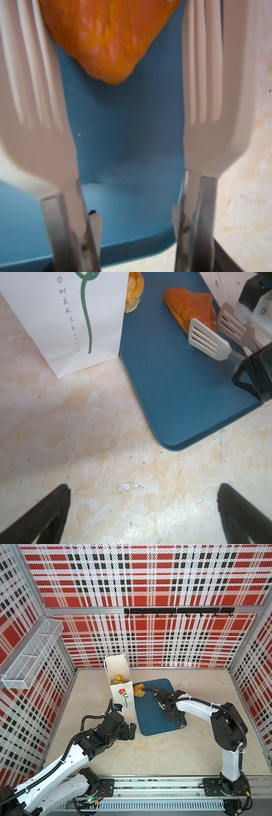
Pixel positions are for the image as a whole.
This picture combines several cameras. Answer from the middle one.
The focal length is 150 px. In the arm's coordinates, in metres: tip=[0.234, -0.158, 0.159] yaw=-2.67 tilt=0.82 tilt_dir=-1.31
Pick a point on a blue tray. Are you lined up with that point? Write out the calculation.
Blue tray: at (182, 385)
Spot straight below the gripper: (120, 475)
Gap right in the picture ≈ 0.109 m
Gap up in the picture ≈ 0.149 m
Picture right, in the arm's axes = (cos(yaw), sin(yaw)) = (cos(-2.67), sin(-2.67)) = (-0.891, -0.454)
Picture up, in the arm's axes = (-sin(yaw), cos(yaw)) = (0.454, -0.891)
Move = gap right × picture right + gap up × picture up = 0.109 × (-0.891, -0.454) + 0.149 × (0.454, -0.891) = (-0.029, -0.182) m
New position = tip + move = (0.234, -0.158) + (-0.029, -0.182) = (0.205, -0.340) m
Distance to move = √((-0.029)² + (-0.182)²) = 0.184 m
Lined up (within 0.02 m)? 0.184 ≥ 0.02, so no
